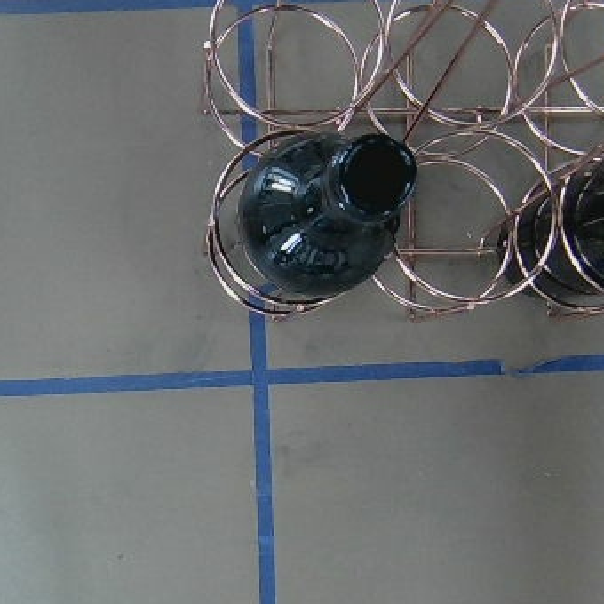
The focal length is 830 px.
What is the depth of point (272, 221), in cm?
35.1
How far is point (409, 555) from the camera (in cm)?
52.8
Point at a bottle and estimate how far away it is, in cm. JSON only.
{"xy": [317, 226], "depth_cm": 33.7}
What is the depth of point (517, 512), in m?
0.529
